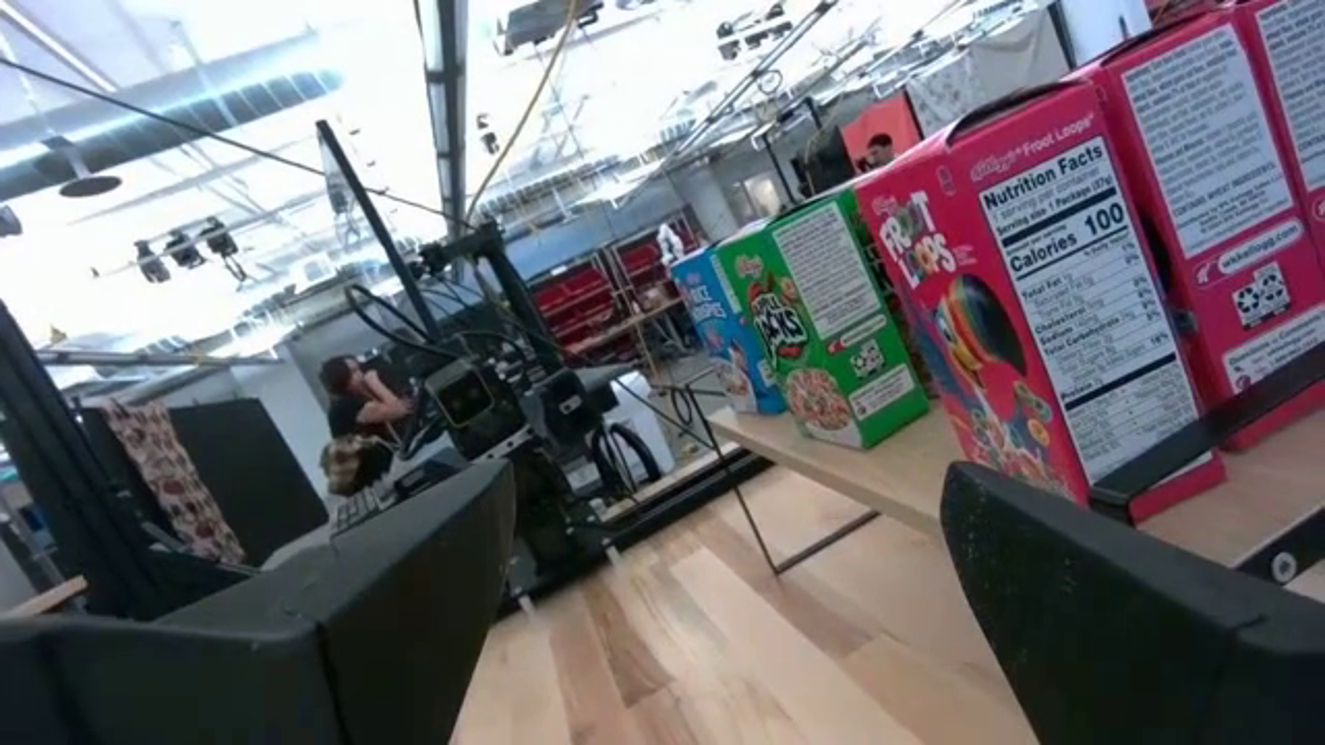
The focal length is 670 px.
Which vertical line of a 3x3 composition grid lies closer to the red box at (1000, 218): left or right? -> Right.
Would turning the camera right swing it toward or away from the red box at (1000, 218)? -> Toward.
